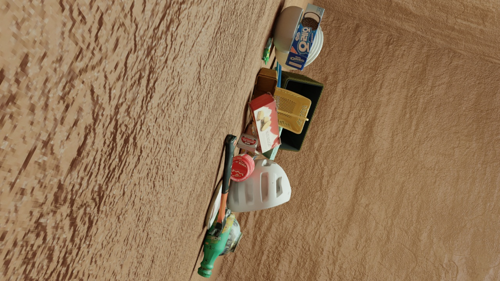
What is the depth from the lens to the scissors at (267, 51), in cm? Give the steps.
Edge pixels: (271, 37), (264, 63)
True size parallel to the image plane ≈ 8.0 cm
Size in the image = sqrt((271 - 264)^2 + (63 - 37)^2) = 27 px
Focal length ≈ 360 px
Distance from the camera = focal length * true size / size in the image = 360 * 8.0 / 27 = 106.7 cm
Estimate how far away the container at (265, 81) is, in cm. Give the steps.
Edge pixels: (262, 67), (255, 98)
True size parallel to the image plane ≈ 9.6 cm
Size in the image = sqrt((262 - 255)^2 + (98 - 67)^2) = 32 px
Distance from the camera = focal length * true size / size in the image = 360 * 9.6 / 32 = 108.0 cm
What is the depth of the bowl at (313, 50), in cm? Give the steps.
Edge pixels: (276, 58), (323, 35)
True size parallel to the image plane ≈ 17.0 cm
Size in the image = sqrt((323 - 276)^2 + (58 - 35)^2) = 52 px
Distance from the camera = focal length * true size / size in the image = 360 * 17.0 / 52 = 117.7 cm
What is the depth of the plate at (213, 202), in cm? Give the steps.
Edge pixels: (222, 181), (206, 228)
True size parallel to the image plane ≈ 14.3 cm
Size in the image = sqrt((222 - 206)^2 + (228 - 181)^2) = 50 px
Distance from the camera = focal length * true size / size in the image = 360 * 14.3 / 50 = 103.0 cm
